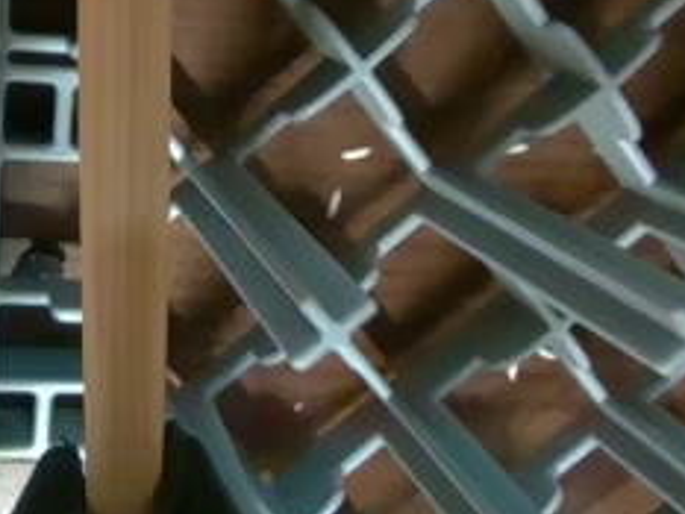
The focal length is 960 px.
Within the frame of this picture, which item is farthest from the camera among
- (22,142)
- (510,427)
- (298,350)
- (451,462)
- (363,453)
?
(510,427)

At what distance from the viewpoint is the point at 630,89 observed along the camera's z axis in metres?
0.24

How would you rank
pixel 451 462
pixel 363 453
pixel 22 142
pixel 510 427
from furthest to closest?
1. pixel 510 427
2. pixel 363 453
3. pixel 451 462
4. pixel 22 142

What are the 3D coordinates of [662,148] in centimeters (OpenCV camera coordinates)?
(7.2, -2.6, 24.7)

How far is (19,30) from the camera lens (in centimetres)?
18.1

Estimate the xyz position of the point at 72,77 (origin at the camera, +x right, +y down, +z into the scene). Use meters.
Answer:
(-0.053, -0.035, 0.182)

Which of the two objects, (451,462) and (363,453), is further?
(363,453)

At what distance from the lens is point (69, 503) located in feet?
0.27

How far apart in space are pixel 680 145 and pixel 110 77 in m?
0.20

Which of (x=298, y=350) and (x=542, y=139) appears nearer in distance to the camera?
(x=298, y=350)

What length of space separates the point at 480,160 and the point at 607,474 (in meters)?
0.10

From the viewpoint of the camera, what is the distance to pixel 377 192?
228 mm

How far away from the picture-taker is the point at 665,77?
244 mm

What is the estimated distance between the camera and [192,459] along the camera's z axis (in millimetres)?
91

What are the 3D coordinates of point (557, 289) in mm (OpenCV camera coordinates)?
(34, 5, 172)

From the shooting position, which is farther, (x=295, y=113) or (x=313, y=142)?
(x=313, y=142)

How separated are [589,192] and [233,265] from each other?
4.68 inches

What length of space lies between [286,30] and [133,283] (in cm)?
13.8

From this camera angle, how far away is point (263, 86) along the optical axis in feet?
0.69

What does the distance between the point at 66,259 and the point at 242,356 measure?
0.144 ft

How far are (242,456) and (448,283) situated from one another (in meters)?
0.06

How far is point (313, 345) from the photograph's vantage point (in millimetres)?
128

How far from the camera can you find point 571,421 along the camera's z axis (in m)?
0.27
